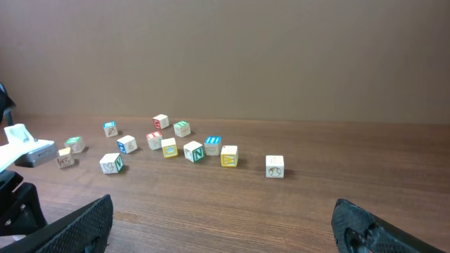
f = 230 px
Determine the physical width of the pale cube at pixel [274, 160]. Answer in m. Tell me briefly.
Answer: Something like 0.030 metres.
